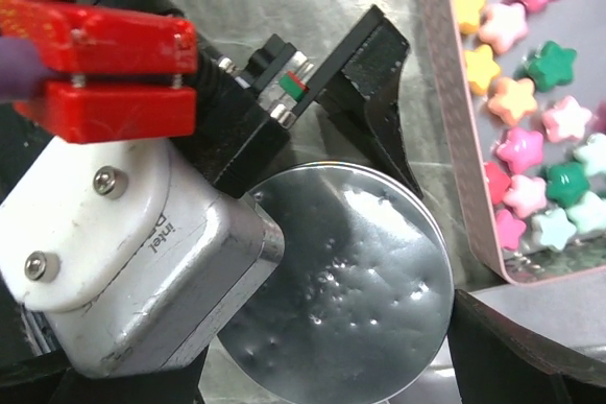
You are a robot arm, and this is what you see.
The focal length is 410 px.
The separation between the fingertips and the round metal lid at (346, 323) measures 16mm.
